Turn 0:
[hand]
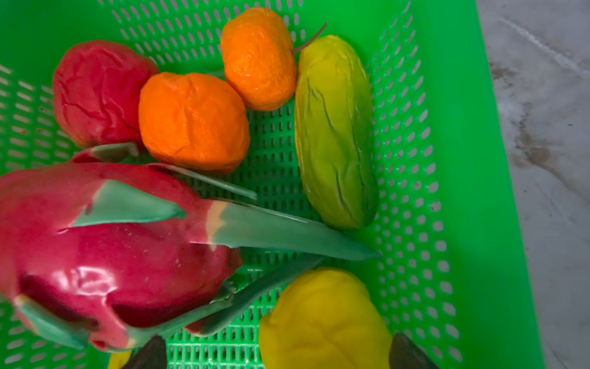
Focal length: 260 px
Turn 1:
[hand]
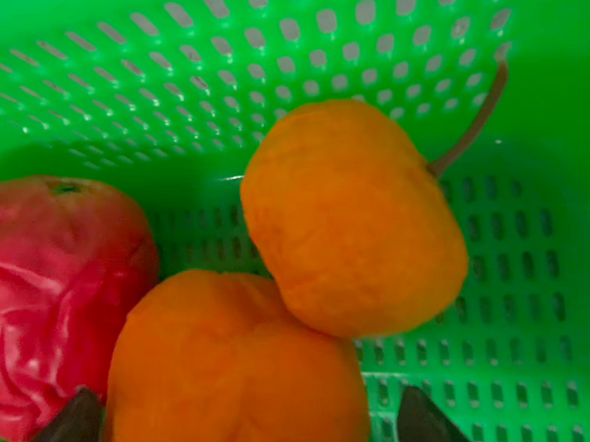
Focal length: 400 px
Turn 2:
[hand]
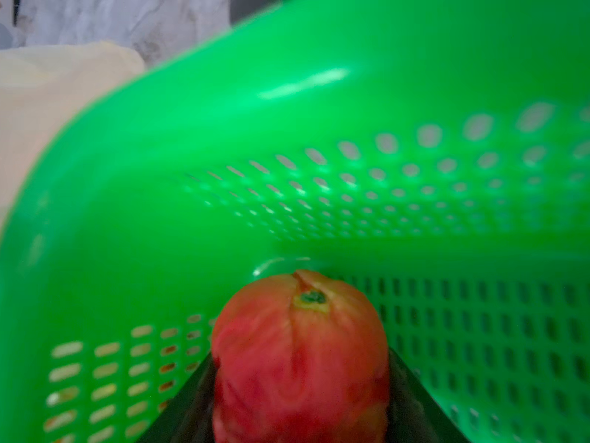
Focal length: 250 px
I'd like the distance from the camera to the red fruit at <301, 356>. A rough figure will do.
7 cm
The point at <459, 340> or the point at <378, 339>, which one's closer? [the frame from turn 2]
the point at <378, 339>
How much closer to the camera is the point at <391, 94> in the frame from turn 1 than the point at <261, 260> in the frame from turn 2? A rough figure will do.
3 cm
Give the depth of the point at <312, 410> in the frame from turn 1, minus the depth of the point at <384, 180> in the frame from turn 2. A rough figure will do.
3 cm
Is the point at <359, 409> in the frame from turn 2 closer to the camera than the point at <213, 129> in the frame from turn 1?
yes
